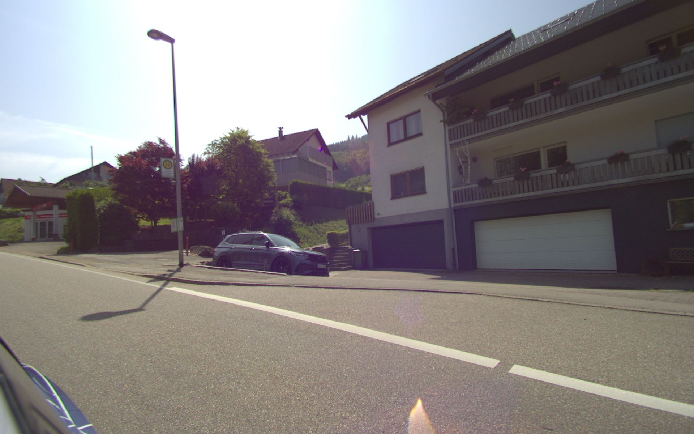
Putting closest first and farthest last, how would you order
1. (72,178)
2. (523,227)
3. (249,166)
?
1. (523,227)
2. (249,166)
3. (72,178)

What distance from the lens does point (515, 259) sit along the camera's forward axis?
14.2 meters

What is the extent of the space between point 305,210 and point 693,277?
26434mm

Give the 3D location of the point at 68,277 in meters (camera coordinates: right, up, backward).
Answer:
(-7.96, -1.76, -10.53)

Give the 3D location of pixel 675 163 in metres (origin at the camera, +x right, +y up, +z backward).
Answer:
(9.58, 1.46, -10.37)

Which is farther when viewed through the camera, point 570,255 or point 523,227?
point 523,227

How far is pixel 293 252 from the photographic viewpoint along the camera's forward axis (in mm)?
11183

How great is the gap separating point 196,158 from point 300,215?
924cm

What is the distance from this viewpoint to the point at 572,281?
10612 millimetres

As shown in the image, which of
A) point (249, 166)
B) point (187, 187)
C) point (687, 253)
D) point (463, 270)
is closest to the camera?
point (687, 253)

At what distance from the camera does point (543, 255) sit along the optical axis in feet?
43.9

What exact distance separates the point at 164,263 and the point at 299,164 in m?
23.6

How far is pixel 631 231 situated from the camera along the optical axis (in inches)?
437

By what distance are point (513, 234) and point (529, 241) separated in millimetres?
656

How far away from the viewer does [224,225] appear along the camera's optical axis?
2560cm

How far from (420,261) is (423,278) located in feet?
13.3

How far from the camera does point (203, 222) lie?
26715 mm

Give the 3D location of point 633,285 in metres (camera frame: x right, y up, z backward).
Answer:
(7.77, -1.80, -9.61)

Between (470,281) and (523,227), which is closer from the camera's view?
(470,281)

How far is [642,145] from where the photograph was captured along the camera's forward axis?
12132 mm

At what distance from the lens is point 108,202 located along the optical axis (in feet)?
80.9

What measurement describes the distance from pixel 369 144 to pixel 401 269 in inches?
270

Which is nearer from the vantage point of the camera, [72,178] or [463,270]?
[463,270]
